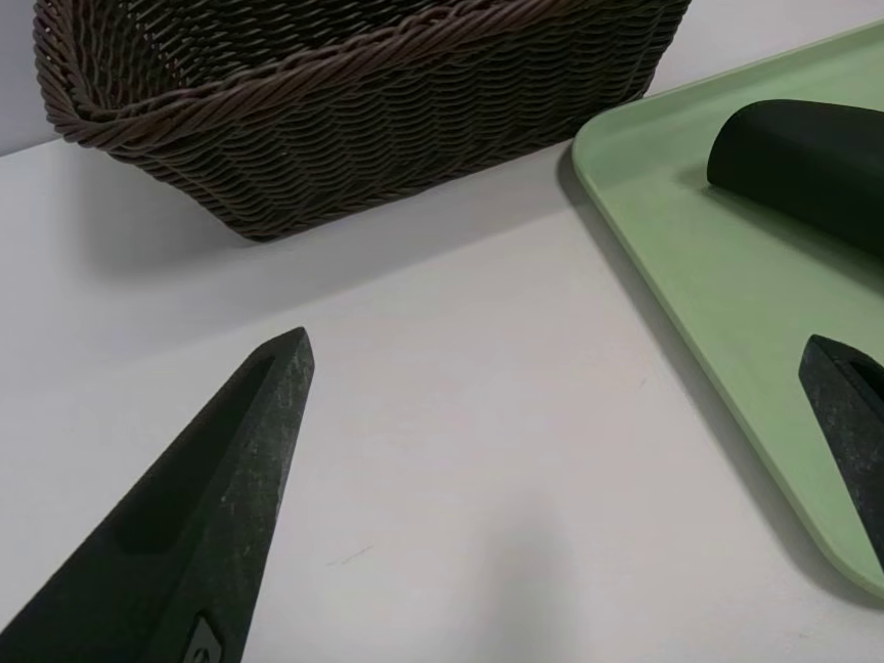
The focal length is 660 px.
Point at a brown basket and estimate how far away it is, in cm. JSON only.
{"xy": [341, 114], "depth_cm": 27.4}
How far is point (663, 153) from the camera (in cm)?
33.6
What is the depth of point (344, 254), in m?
0.329
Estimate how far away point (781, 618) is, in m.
0.211
